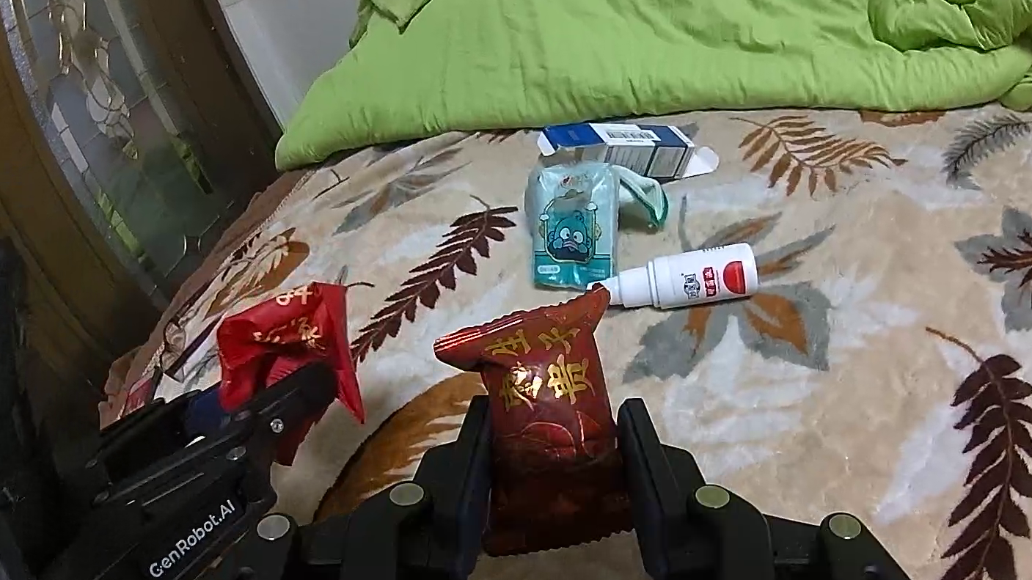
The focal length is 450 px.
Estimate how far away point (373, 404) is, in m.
0.253
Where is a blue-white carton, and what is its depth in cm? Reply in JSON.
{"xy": [621, 149], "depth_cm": 29.9}
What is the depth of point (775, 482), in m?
0.156
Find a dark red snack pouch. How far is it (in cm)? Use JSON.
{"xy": [548, 410], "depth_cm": 10.2}
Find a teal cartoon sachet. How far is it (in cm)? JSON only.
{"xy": [570, 234], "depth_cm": 27.6}
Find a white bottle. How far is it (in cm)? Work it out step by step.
Location: (687, 278)
Edge pixels: (669, 255), (677, 308)
Apparent size = √((677 - 669)² + (308 - 255)²) = 54 px
Real size ≈ 2.9 cm
Depth = focal length · real size / apparent size = 450 · 2.9 / 54 = 24.2 cm
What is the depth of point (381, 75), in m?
0.548
